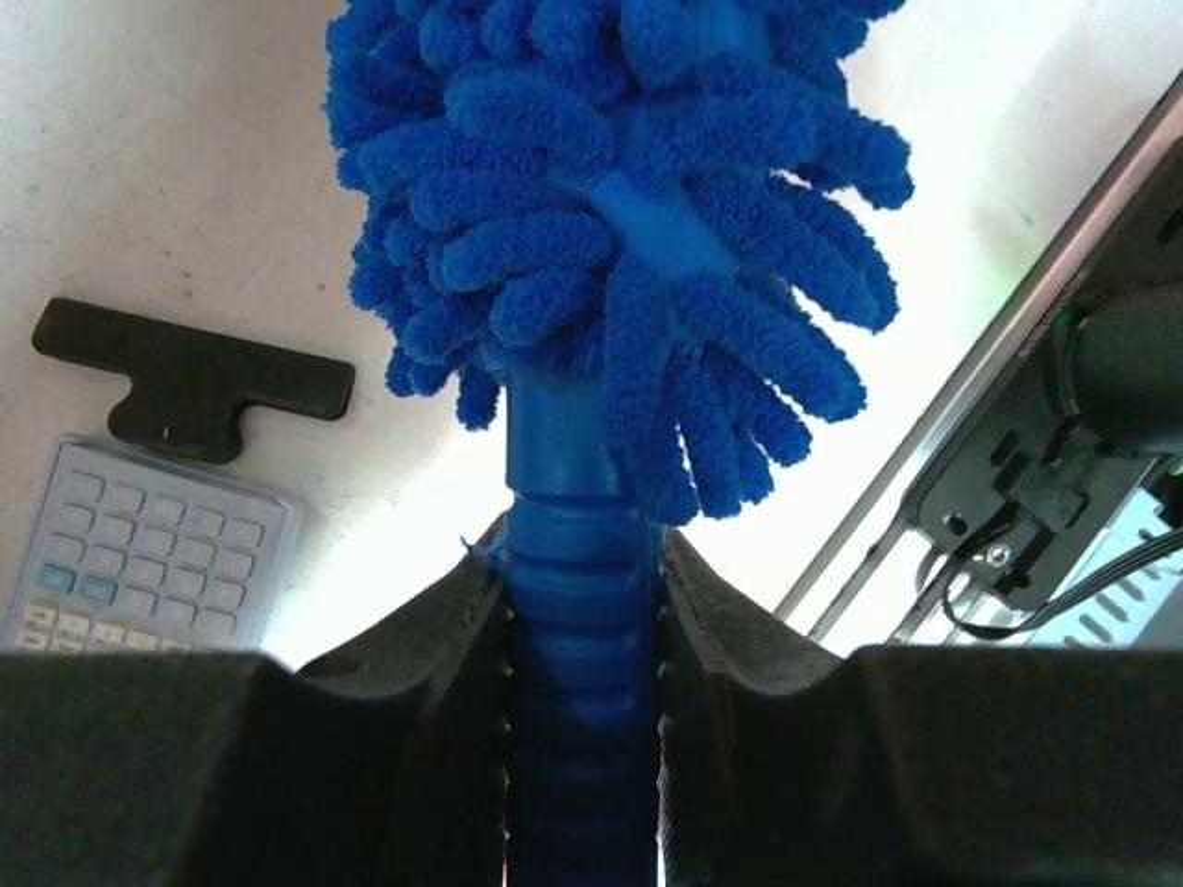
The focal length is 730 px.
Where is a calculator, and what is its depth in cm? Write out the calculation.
Location: (158, 553)
Endpoints: (31, 538), (271, 609)
Apparent span = √((271 − 31)² + (609 − 538)²) = 250 px
True span ≈ 7.8 cm
Distance = focal length × true span / apparent span = 730 × 7.8 / 250 = 22.8 cm
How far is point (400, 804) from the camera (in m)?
0.057
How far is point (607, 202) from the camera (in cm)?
9.8
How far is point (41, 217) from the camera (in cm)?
24.1
